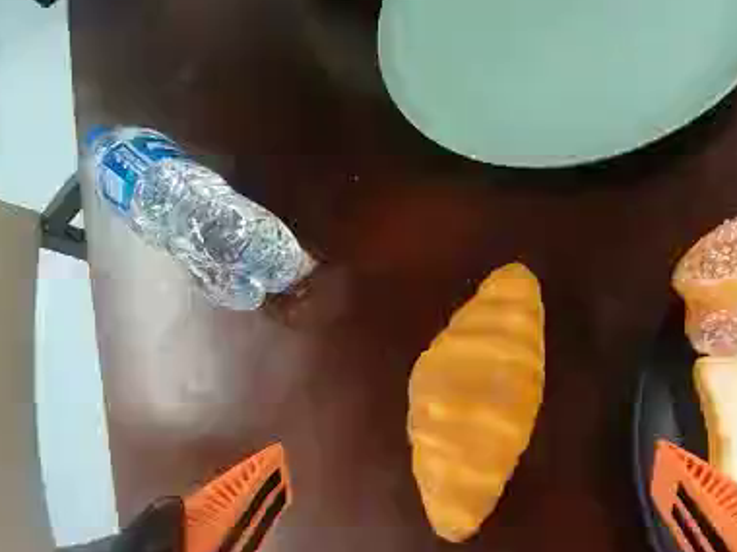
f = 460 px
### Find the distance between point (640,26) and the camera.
28.3 cm

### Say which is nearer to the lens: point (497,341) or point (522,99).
Point (497,341)

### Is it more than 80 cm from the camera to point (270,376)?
No

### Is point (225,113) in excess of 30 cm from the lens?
Yes

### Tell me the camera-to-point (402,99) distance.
32.6 cm

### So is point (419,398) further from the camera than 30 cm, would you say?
No

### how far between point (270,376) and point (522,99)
23.4 cm

